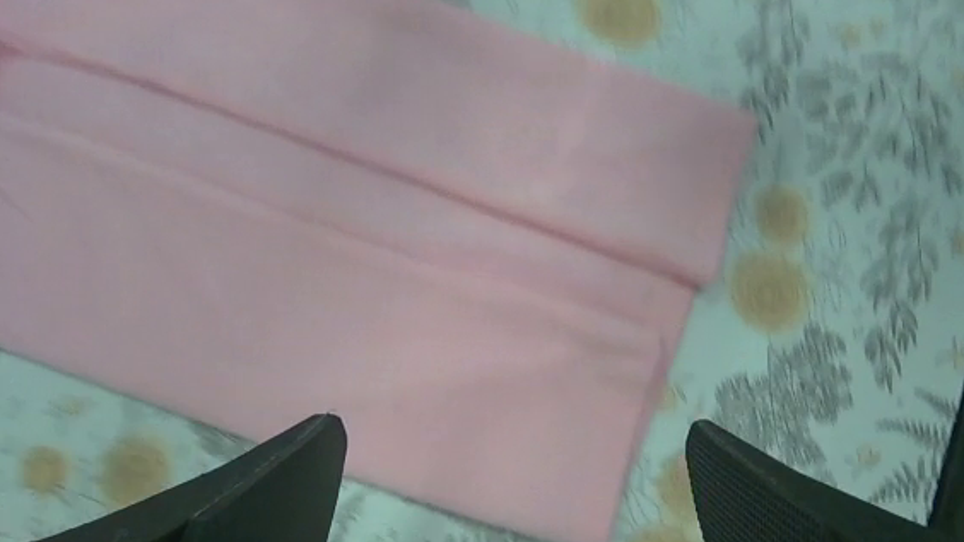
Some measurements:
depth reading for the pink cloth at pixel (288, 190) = 32.2 centimetres.
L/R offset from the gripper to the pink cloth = 11.0 centimetres left.
